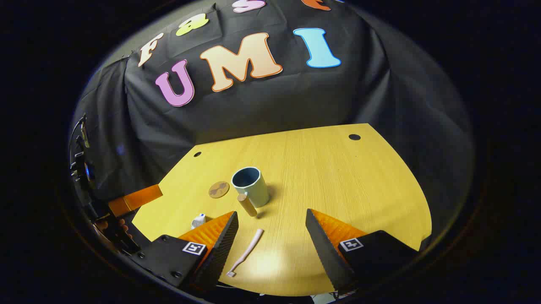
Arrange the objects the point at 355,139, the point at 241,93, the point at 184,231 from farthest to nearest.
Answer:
the point at 241,93, the point at 355,139, the point at 184,231

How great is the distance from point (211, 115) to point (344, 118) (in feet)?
2.336

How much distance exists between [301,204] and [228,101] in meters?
0.620

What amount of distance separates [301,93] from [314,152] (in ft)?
1.066

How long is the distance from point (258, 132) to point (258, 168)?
315 mm

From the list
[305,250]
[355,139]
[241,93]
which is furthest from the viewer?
[241,93]

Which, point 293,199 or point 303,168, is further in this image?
point 303,168

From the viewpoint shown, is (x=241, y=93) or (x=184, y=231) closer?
(x=184, y=231)

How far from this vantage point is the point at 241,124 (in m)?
0.699

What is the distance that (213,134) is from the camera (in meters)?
0.751

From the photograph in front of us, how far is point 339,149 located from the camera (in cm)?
44.2

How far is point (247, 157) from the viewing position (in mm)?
558

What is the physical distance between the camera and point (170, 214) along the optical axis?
13.70 inches

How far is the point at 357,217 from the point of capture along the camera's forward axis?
0.219 m

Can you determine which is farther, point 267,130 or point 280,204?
point 267,130

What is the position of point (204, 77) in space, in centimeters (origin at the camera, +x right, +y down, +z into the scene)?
(-33.8, -45.3, 51.6)

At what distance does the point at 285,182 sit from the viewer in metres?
0.383

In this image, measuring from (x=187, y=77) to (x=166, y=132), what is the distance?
1.389 ft

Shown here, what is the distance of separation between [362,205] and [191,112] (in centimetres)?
89.1

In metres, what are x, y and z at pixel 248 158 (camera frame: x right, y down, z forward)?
(-0.091, 0.016, 0.542)

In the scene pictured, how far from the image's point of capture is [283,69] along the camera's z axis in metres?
0.495

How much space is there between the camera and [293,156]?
0.479 meters

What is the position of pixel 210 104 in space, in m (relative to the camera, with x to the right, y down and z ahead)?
(-0.323, -0.307, 0.626)
